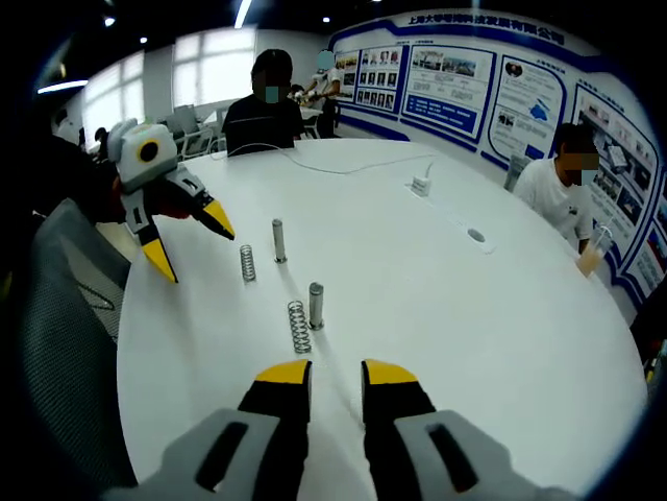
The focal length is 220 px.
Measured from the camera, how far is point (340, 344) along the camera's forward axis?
0.195m

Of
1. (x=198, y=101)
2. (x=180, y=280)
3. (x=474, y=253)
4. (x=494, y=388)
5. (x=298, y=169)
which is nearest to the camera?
(x=494, y=388)

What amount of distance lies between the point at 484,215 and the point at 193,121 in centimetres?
282.1

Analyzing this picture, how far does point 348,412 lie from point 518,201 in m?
0.915

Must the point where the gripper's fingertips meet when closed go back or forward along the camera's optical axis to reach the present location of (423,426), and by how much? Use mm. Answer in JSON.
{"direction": "back", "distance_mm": 79}

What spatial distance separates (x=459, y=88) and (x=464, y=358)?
2.524 m

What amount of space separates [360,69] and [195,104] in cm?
313.8

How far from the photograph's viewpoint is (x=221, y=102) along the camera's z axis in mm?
3076

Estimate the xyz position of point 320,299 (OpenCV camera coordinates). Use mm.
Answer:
(-13, 33, 174)

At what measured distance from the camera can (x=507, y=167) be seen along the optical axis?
4.712 ft

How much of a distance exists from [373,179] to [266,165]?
0.282m

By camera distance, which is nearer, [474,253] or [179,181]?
[179,181]

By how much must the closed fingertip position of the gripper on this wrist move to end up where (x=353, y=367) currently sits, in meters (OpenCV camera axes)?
(0.011, 0.036, 0.053)

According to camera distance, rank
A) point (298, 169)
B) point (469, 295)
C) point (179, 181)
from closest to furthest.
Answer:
point (179, 181)
point (469, 295)
point (298, 169)

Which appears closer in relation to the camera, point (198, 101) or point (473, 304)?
point (473, 304)

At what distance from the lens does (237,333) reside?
0.623 feet

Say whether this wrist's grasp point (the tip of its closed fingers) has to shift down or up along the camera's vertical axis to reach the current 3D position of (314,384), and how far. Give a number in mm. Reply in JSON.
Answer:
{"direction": "down", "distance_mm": 46}

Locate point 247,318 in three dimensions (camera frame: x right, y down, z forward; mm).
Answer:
(-91, 62, 204)

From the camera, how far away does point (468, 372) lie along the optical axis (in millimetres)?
174

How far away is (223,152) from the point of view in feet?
2.058

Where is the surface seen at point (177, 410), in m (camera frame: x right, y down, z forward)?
(-0.140, 0.135, 0.118)

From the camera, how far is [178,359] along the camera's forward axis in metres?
0.155

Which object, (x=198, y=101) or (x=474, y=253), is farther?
(x=198, y=101)

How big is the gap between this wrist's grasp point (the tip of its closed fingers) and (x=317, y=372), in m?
0.064

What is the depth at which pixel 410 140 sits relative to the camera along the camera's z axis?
7.961ft

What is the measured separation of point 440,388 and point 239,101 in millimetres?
1210

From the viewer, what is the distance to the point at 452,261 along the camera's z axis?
11.90 inches
